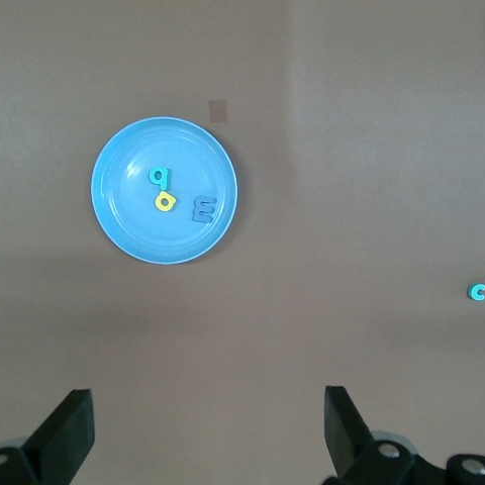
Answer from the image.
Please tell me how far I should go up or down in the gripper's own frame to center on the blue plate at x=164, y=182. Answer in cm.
up by 11.8 cm

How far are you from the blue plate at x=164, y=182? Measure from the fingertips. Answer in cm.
41.5 cm

